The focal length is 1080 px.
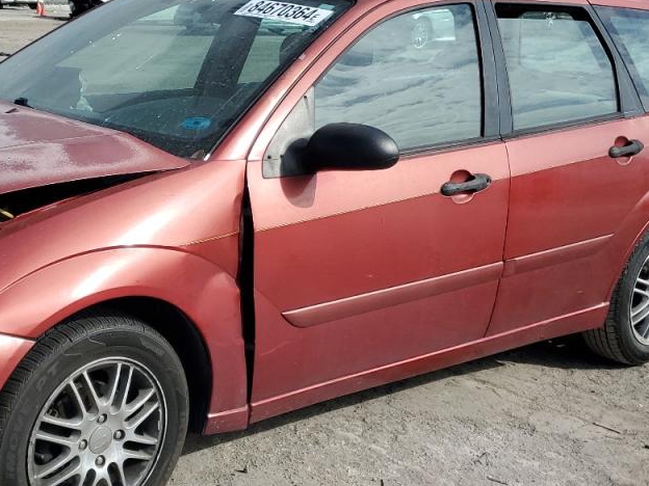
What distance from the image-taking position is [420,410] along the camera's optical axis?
443 cm

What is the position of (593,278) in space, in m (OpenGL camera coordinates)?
(1.13, -0.15, -4.71)

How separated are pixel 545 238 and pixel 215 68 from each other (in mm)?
1484

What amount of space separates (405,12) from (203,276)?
134 cm

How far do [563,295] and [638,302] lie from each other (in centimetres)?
62

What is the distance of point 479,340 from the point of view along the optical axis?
4327 millimetres

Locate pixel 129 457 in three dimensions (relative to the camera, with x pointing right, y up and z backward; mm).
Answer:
(-591, -653, -3219)

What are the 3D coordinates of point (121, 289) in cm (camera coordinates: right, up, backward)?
(-58, -13, -302)

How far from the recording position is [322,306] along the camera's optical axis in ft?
11.9

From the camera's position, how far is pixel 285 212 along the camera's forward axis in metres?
3.44

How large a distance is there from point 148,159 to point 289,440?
1324 mm

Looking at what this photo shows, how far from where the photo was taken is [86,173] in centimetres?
313

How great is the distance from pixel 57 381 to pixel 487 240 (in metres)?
1.82

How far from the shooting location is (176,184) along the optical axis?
3244 mm

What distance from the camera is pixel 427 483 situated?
3.82m

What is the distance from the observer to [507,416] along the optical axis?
446 centimetres

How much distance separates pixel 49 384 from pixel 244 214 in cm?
83

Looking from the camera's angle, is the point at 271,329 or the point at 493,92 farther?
the point at 493,92

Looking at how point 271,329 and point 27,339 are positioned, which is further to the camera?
point 271,329

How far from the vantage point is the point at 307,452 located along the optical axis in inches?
156

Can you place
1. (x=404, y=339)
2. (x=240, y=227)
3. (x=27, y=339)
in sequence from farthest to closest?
(x=404, y=339) > (x=240, y=227) > (x=27, y=339)

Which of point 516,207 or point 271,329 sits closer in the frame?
point 271,329

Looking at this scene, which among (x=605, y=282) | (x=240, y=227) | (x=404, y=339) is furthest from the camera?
(x=605, y=282)
